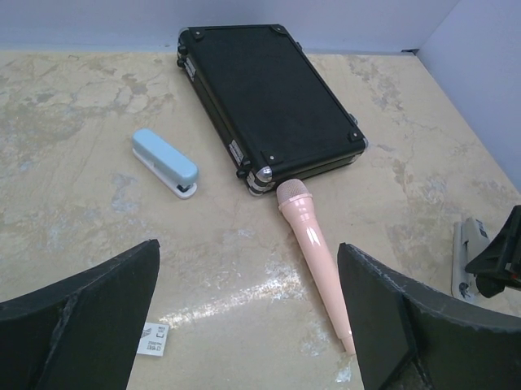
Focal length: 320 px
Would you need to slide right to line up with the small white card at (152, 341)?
no
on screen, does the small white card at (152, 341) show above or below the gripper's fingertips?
below
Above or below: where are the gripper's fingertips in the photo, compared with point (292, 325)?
above
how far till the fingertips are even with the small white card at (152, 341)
2.4 cm
